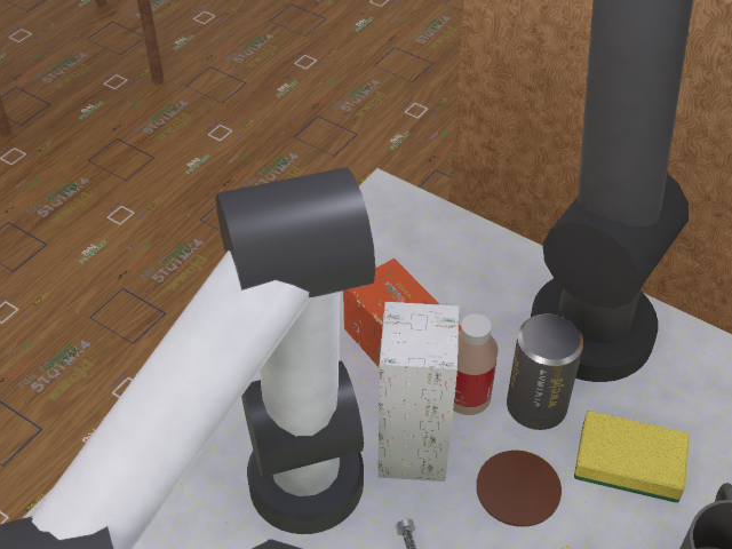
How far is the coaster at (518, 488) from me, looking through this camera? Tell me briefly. Approximately 1071 mm.
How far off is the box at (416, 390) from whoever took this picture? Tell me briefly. Around 966 mm.
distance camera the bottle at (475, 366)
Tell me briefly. Somewhere near 1072 mm.
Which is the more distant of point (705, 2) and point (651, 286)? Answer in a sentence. It's point (651, 286).
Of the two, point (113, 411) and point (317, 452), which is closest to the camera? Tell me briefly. point (113, 411)
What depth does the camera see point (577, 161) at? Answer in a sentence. The depth is 1491 mm.
